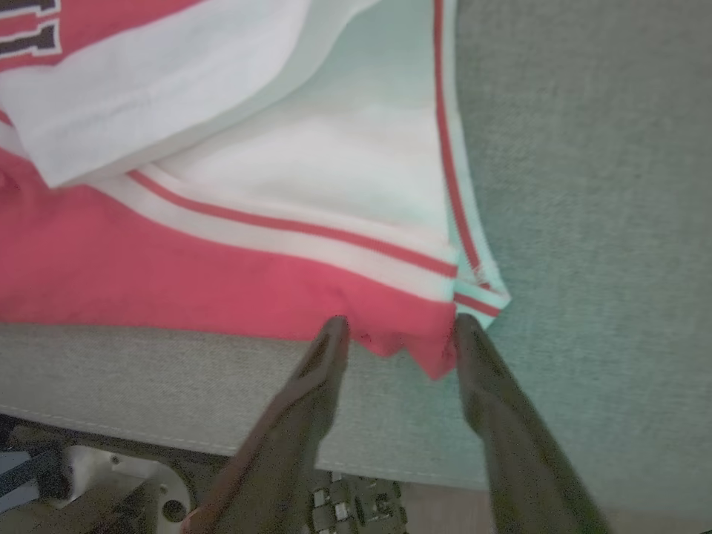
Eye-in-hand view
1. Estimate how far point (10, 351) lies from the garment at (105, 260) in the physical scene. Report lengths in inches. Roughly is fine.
Around 3 in, point to point.
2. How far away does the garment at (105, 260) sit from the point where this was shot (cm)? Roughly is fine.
Maybe 16 cm.
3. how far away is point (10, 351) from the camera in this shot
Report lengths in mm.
Point (10, 351) sits about 173 mm away.
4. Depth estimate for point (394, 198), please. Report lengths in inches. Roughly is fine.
About 5 in.
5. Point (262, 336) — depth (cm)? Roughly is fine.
Looks like 14 cm.
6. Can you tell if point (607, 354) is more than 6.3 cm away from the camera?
Yes.
